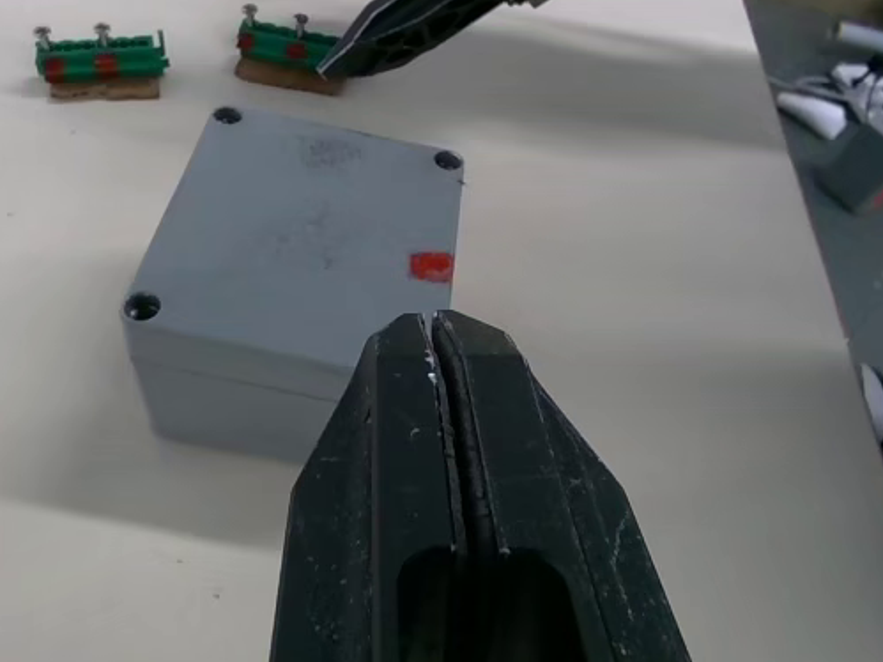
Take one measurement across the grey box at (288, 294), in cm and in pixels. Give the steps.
Physical span ≈ 9.4 cm
Edges: (254, 453), (325, 124)
Span in the image = sqrt((325 - 254)^2 + (453 - 124)^2) = 337 px
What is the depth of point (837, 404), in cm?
23.5
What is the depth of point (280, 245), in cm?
17.1
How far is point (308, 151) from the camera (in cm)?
19.4
